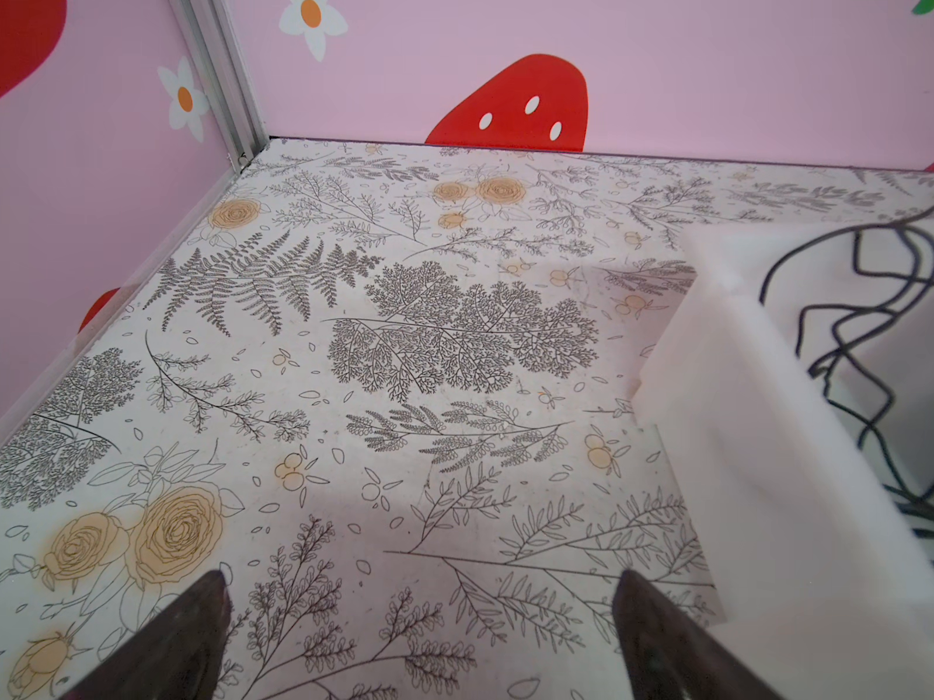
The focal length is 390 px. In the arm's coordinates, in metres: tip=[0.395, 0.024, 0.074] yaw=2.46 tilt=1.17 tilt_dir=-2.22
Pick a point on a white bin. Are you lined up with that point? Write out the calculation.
White bin: at (846, 620)
Spot straight below the gripper: (431, 637)
Offset right in the picture ≈ 0.099 m
Offset up in the picture ≈ -0.006 m (as if seen from straight overhead; perspective puts the point's pixel above the landing spot)
Picture right, in the arm's axes = (cos(yaw), sin(yaw)) = (cos(2.46), sin(2.46)) = (-0.777, 0.630)
Picture up, in the arm's axes = (-sin(yaw), cos(yaw)) = (-0.630, -0.777)
Move = offset right × picture right + offset up × picture up = 0.099 × (-0.777, 0.630) + (-0.006) × (-0.630, -0.777) = (-0.073, 0.067) m
Target = tip + move = (0.395, 0.024) + (-0.073, 0.067) = (0.322, 0.091) m
Distance to move = √((-0.073)² + 0.067²) = 0.099 m
Lined up (within 0.02 m)? 0.099 ≥ 0.02, so no
